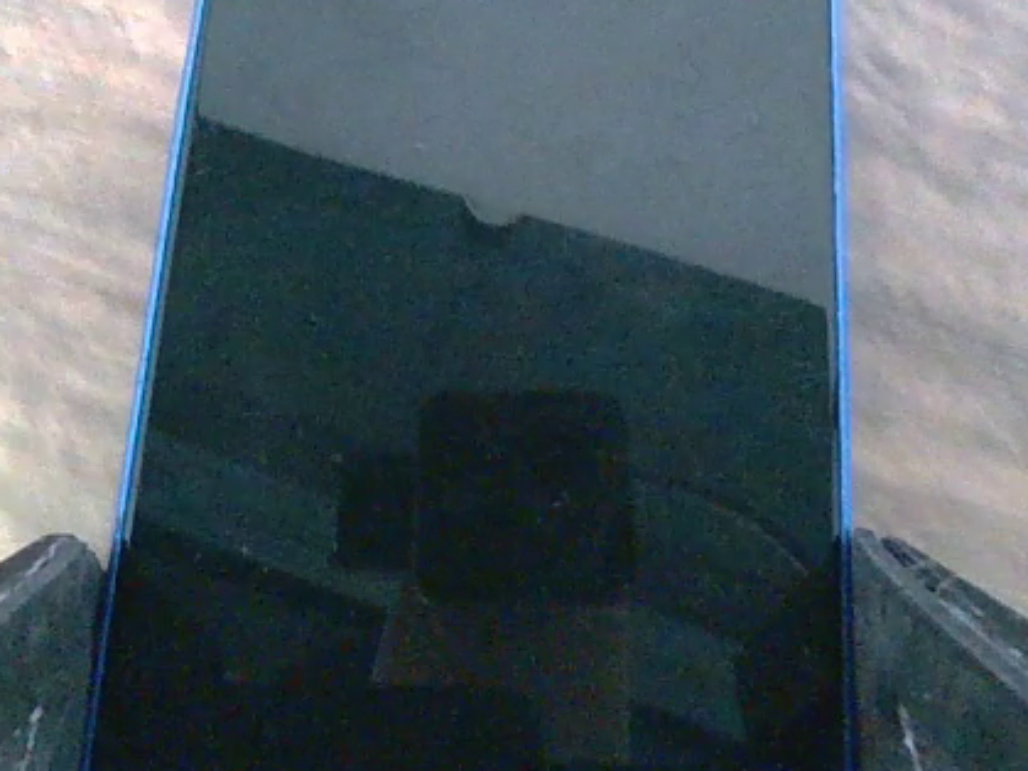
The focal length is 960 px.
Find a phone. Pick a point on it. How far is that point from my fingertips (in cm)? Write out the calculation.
Where the fingertips would meet: at (469, 598), depth ≈ 9.5 cm
Phone: at (477, 561), depth ≈ 9.2 cm
Forward = object depth − fingertip depth = 9.2 − 9.5 = -0.3 cm
Right of the fingertips ≈ 0.1 cm
Down from the fingertips ≈ -0.5 cm
Straight-line distance = √(forward² + right² + down²) = √((-0.3)² + 0.1² + (-0.5)²) = 0.6 cm
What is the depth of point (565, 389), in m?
0.096
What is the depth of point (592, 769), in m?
0.087
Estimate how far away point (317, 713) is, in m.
0.089
